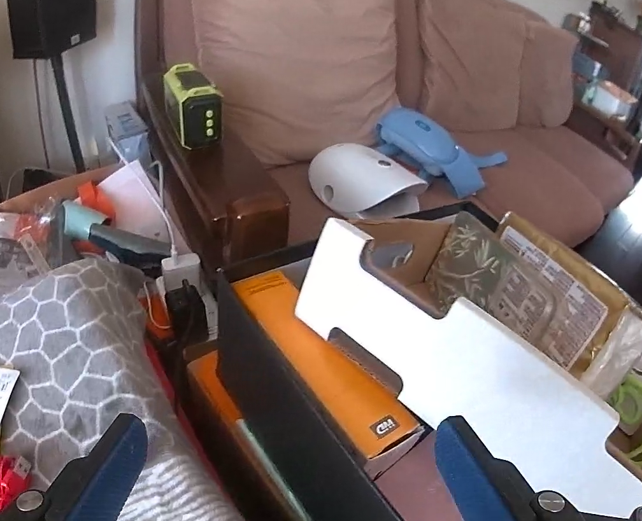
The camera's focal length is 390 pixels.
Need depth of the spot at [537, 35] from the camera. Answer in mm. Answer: 1200 millimeters or so.
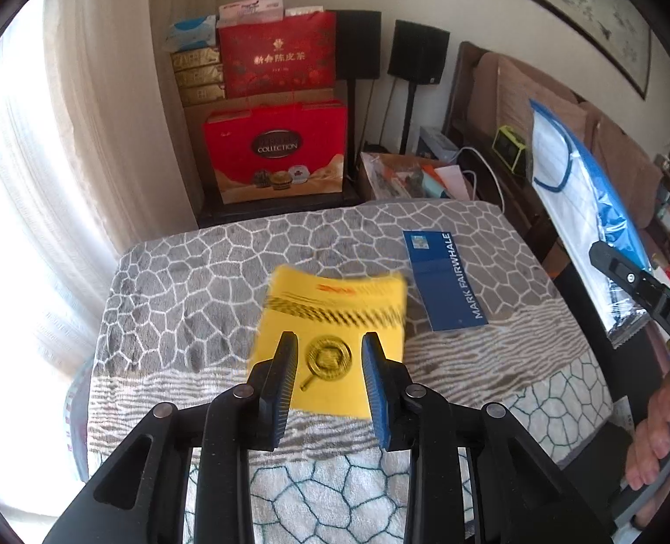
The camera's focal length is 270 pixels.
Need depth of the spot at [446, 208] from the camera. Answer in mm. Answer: 379 millimeters or so.
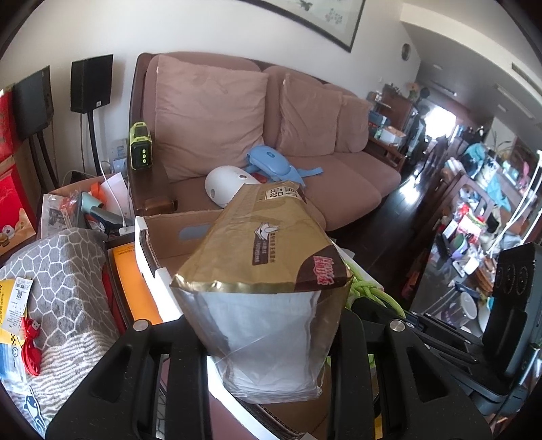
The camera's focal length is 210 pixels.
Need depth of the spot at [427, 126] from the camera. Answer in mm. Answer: 2958 millimeters or so.
